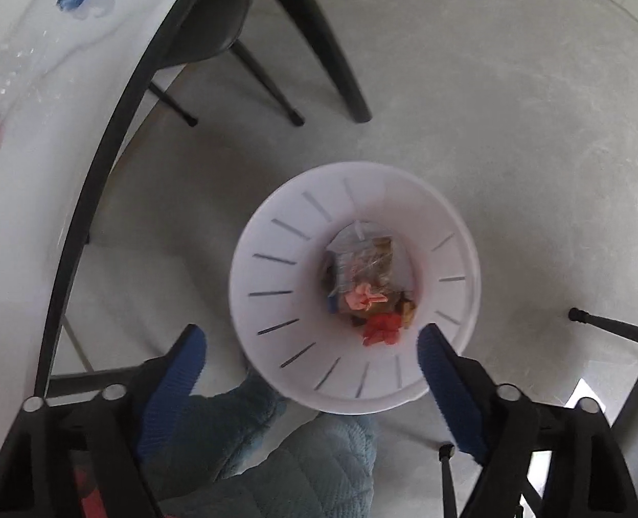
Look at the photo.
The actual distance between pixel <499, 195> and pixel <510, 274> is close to 20.8cm.
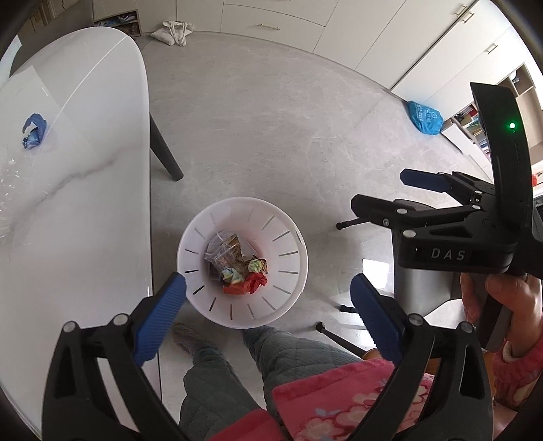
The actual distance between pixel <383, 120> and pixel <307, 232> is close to 114.0cm.
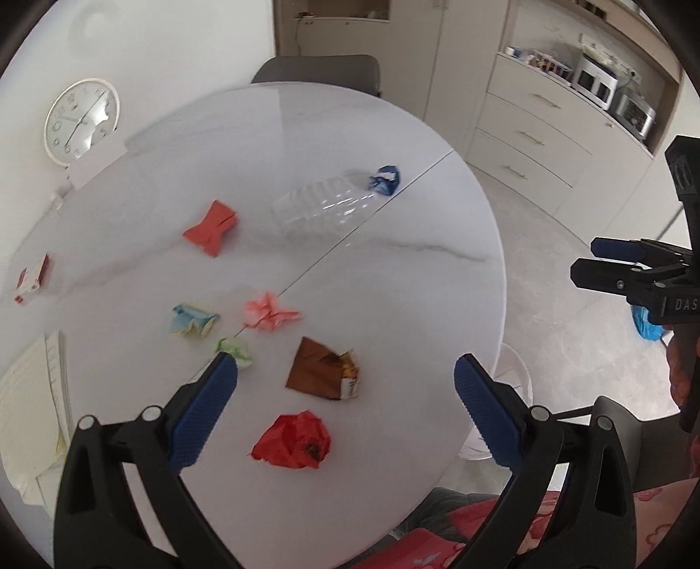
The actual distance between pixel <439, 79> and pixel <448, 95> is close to 13.6cm.
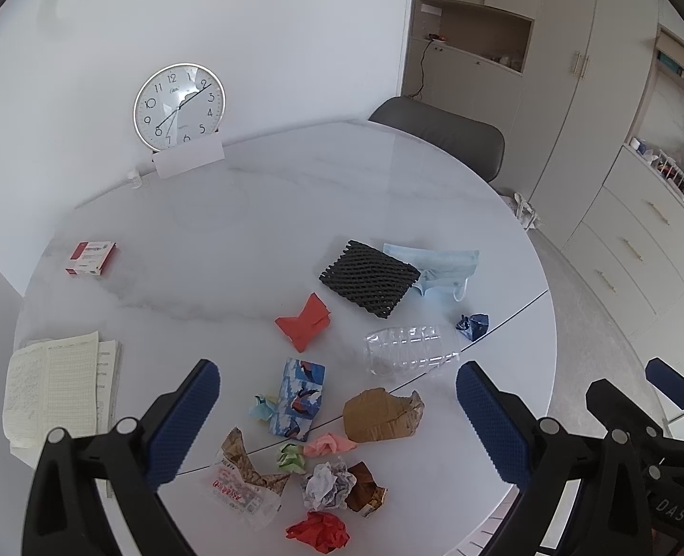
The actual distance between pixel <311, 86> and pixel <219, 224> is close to 53.6cm.
